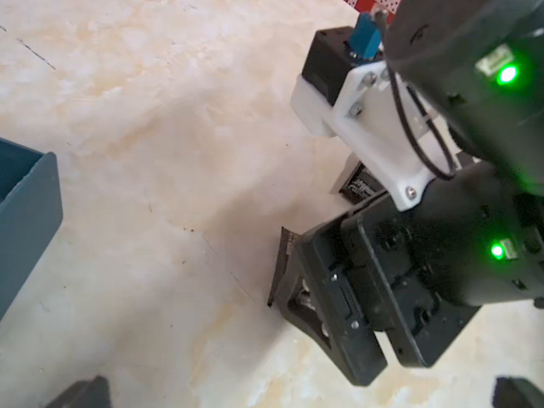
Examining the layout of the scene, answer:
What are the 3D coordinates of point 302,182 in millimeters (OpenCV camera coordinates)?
(27, -18, 341)

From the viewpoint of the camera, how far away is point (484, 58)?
0.261 feet

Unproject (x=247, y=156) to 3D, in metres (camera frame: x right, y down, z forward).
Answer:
(-0.019, -0.037, 0.339)

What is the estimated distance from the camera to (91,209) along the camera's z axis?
0.929 feet

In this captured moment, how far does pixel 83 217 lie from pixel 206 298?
0.310ft

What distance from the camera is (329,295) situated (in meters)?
0.18

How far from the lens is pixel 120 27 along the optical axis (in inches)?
14.85

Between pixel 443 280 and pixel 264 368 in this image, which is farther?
pixel 264 368

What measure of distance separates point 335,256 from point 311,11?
375mm

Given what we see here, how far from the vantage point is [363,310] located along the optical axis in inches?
7.38

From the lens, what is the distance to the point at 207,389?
247 millimetres

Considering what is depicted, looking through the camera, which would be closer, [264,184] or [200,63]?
[264,184]

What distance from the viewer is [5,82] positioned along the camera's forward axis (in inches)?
12.42

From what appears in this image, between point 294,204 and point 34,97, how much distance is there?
0.21 m

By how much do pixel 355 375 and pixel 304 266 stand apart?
0.05 metres

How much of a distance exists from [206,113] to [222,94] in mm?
27

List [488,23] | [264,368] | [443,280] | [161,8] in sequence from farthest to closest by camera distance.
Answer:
[161,8] → [264,368] → [443,280] → [488,23]

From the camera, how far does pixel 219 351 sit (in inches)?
10.20

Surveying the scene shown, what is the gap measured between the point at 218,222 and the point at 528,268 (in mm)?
205

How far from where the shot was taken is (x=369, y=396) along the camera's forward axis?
0.882 ft

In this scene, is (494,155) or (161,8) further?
(161,8)

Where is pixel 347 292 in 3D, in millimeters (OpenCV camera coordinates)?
(34, 36, 187)

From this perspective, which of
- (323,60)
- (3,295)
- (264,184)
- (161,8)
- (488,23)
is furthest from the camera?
(161,8)
